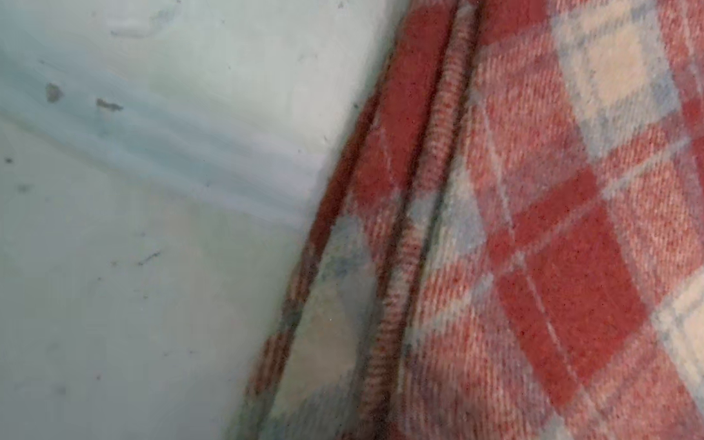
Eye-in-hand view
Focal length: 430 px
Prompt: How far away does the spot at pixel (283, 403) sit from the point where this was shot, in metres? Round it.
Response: Its depth is about 0.09 m.

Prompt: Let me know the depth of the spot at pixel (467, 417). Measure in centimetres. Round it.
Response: Roughly 9 cm.

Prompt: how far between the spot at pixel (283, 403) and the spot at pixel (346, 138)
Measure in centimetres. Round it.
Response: 6 cm

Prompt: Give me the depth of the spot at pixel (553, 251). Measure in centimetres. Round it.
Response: About 11 cm.

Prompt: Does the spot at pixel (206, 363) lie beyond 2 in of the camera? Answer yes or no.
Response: Yes

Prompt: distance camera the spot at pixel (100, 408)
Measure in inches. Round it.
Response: I'd say 4 in.

